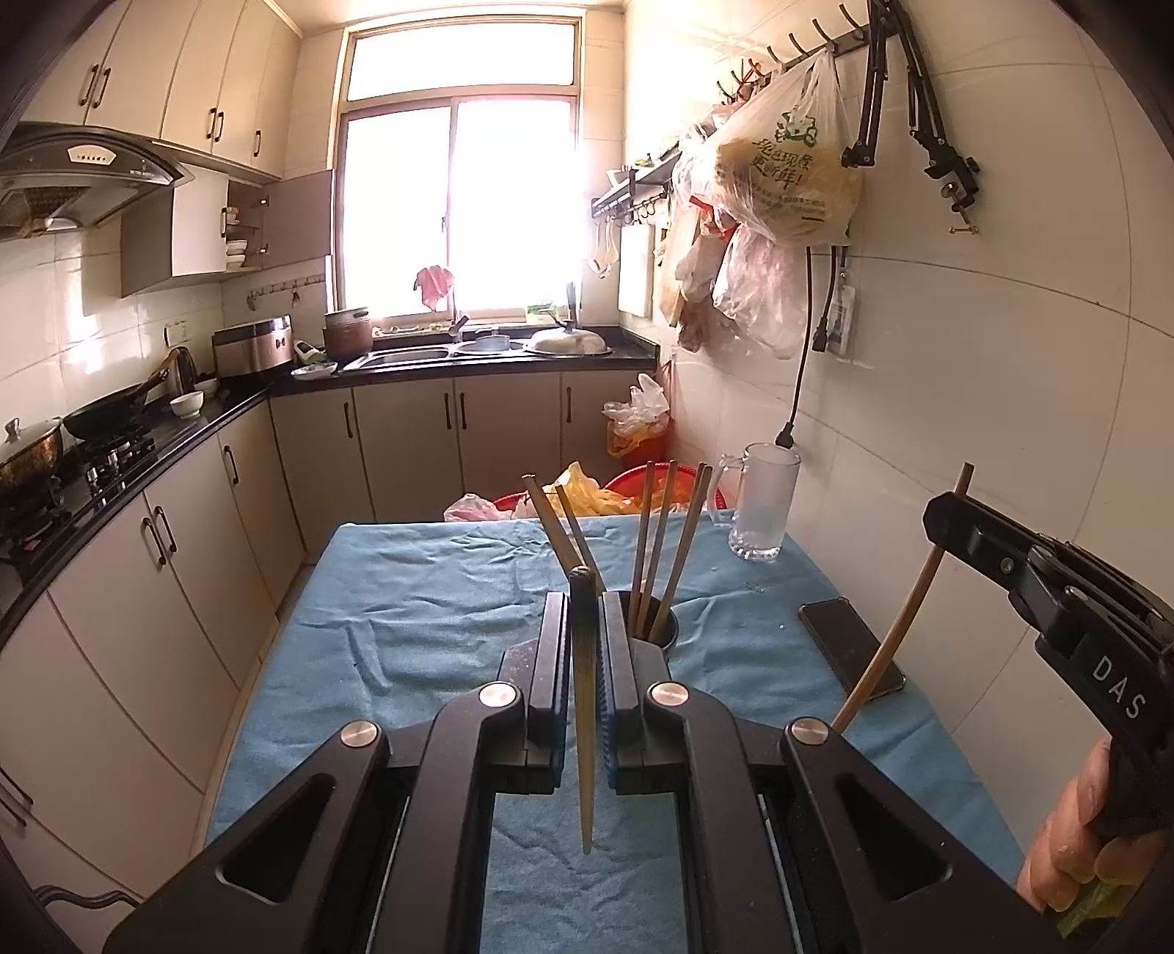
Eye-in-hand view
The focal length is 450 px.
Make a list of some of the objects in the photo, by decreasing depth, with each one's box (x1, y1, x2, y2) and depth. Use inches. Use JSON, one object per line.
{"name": "white plastic bag", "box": [603, 373, 670, 437], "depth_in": 53.0}
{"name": "silver rice cooker", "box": [212, 315, 295, 379], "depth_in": 48.8}
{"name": "white plastic bag", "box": [444, 494, 511, 522], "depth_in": 41.2}
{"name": "white plastic bag", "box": [713, 227, 807, 359], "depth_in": 28.6}
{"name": "clear glass mug", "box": [707, 443, 801, 561], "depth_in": 22.3}
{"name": "white plastic bag", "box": [690, 48, 862, 245], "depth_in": 18.7}
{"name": "black smartphone", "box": [798, 597, 906, 699], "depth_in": 17.7}

